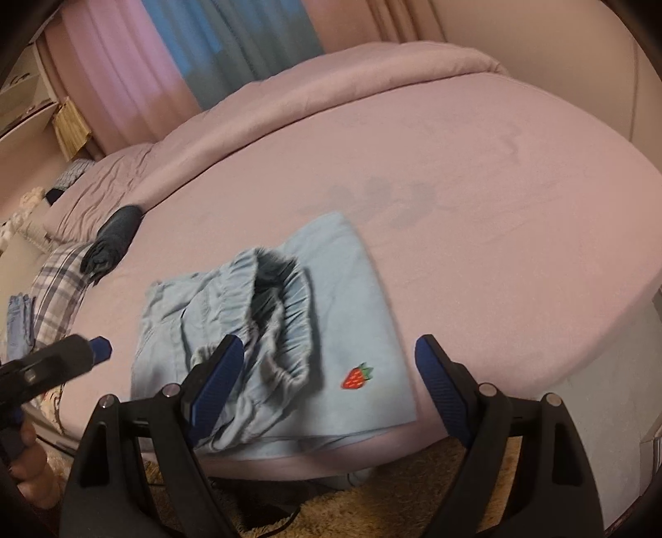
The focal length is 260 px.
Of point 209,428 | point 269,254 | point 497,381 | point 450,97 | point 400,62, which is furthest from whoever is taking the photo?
point 400,62

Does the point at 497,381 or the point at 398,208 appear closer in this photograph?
the point at 497,381

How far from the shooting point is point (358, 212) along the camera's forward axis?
256 millimetres

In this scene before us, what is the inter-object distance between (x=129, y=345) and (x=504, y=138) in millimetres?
603

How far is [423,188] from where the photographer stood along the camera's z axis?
0.809 feet

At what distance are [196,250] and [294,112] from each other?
43.5 centimetres

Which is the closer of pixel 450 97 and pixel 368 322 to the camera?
pixel 368 322

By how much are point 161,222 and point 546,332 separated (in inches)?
27.91

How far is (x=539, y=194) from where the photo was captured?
0.184 m

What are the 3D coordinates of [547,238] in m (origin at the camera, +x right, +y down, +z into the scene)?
(0.181, -0.027, 0.155)

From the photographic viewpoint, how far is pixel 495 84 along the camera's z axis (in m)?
0.390

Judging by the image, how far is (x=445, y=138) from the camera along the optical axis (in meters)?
0.300

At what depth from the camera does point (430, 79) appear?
495mm

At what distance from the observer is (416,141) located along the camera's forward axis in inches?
12.47

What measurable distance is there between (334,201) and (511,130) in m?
0.295

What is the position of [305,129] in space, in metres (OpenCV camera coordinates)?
(-0.061, -0.317, 0.503)

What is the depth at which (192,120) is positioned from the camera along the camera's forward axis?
1.007 meters
